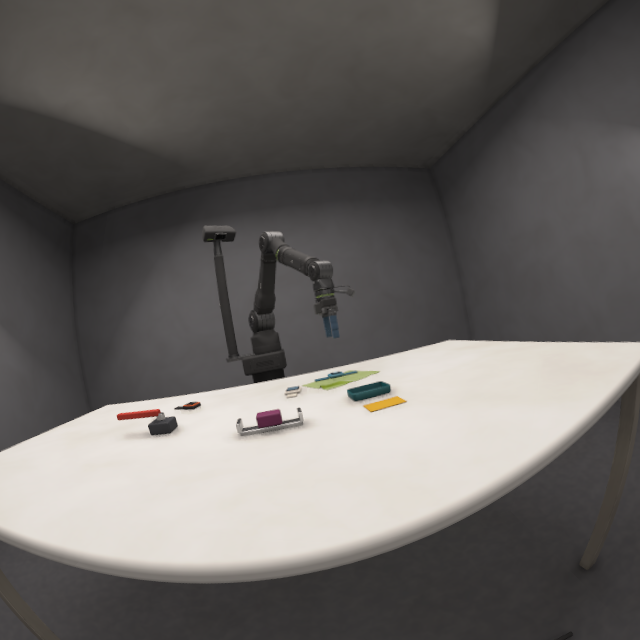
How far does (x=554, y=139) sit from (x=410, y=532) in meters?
2.521

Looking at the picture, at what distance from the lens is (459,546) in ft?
2.437

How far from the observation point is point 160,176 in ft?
7.050

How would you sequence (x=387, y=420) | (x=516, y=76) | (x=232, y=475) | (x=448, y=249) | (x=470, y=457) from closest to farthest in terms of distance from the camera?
1. (x=470, y=457)
2. (x=232, y=475)
3. (x=387, y=420)
4. (x=516, y=76)
5. (x=448, y=249)

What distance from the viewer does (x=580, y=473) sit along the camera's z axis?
79.4 centimetres

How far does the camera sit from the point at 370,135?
2235 millimetres

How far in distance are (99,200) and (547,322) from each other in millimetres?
4370

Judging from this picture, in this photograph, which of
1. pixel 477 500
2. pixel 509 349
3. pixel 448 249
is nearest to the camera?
pixel 477 500

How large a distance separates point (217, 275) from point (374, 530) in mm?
1409

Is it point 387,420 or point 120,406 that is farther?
point 120,406

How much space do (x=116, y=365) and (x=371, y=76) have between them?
3380 millimetres

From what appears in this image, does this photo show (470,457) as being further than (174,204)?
No

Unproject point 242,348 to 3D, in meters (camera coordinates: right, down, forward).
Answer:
(-0.719, 0.265, 2.544)

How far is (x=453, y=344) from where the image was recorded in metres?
1.132

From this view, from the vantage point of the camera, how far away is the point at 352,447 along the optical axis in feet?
1.292

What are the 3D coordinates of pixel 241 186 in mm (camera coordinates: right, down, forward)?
(-809, -1375, 2609)

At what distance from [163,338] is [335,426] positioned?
8.066 ft

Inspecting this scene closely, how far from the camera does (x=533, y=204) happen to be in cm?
171.7

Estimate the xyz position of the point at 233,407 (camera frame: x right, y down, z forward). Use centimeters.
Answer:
(-25.2, 25.5, 76.9)

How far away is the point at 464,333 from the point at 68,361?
169.20 inches

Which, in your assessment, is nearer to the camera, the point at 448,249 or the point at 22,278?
the point at 22,278

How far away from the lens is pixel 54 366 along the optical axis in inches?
70.67

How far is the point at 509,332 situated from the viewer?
2.322 meters
